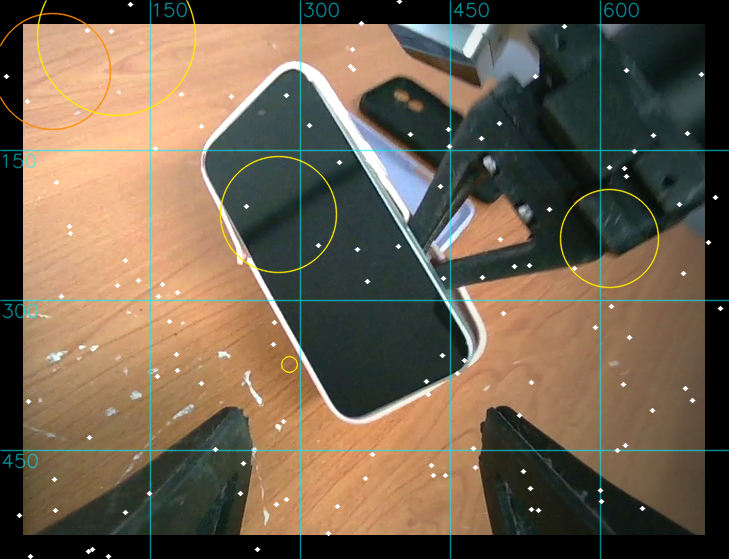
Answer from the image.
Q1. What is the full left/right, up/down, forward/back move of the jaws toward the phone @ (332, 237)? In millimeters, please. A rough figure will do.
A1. 14 mm left / 15 mm up / 94 mm forward

